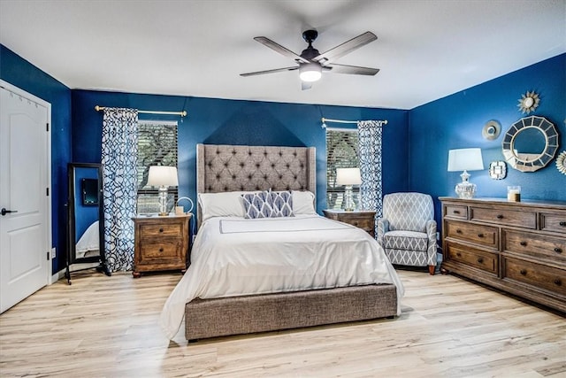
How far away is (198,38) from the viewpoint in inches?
105

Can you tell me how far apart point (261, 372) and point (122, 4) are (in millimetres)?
2569

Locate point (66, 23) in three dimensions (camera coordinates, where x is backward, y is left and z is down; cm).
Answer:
(-240, 166, -127)

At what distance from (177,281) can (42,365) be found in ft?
5.56

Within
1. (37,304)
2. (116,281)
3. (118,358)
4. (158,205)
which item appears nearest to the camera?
(118,358)

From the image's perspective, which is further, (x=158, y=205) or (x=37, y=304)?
(x=158, y=205)

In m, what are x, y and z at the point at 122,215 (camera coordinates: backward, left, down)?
(-4.10, 2.10, 0.35)

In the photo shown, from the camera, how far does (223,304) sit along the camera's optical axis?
2.22m

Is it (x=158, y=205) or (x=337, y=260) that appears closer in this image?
(x=337, y=260)

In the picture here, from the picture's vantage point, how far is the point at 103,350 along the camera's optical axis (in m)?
2.13

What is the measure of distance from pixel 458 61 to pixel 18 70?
4.35m

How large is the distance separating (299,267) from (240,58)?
210 cm

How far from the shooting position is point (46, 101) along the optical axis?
11.4 feet

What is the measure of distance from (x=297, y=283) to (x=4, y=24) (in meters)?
3.01

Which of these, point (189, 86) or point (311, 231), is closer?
point (311, 231)

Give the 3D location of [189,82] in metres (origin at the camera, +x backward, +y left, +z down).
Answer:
(-3.85, 1.15, -1.30)

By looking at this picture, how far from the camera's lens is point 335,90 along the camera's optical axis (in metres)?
4.21

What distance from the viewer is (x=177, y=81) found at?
3811mm

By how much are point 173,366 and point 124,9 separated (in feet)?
7.94

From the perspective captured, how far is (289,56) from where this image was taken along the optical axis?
95.8 inches

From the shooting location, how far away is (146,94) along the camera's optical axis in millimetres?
4332

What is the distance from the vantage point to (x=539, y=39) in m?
2.72

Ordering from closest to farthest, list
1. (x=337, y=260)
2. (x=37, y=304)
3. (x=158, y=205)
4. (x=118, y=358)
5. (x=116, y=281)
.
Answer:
(x=118, y=358) → (x=337, y=260) → (x=37, y=304) → (x=116, y=281) → (x=158, y=205)
